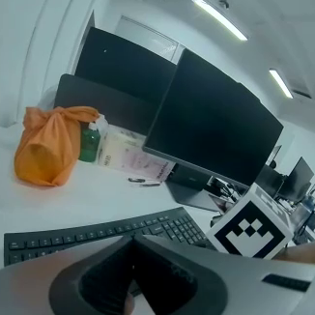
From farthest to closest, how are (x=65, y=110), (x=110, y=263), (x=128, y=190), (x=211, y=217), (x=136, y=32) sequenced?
(x=136, y=32) → (x=211, y=217) → (x=128, y=190) → (x=65, y=110) → (x=110, y=263)

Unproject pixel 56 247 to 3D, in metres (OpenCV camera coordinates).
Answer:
(-0.139, 0.129, 0.154)

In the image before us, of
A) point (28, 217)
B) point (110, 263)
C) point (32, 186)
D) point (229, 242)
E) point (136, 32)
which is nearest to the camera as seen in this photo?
point (110, 263)

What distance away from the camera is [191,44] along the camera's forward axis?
8.327ft

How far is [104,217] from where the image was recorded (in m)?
0.285

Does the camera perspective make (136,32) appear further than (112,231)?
Yes

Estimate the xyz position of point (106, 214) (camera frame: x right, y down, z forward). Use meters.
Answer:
(-0.110, 0.128, 0.294)

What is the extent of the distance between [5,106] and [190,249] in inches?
30.46

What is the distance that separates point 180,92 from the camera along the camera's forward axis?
1.313 ft

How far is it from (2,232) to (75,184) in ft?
0.679

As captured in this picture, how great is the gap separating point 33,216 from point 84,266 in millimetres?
239

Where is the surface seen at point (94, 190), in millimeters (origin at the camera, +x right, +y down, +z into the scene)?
(-163, 84, 349)

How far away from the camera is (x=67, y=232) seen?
7.19 inches

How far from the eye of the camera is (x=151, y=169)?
0.540m

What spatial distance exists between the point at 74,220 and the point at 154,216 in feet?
0.582

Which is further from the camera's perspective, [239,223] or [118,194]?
[118,194]

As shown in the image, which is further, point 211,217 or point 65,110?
point 211,217

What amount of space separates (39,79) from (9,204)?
33.18 inches

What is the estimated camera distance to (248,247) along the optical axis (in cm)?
11.9

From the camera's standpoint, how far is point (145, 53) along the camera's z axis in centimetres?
53.1

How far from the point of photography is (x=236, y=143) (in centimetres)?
51.5

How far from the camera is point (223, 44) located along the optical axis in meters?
2.734

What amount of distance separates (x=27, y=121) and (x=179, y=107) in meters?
0.387
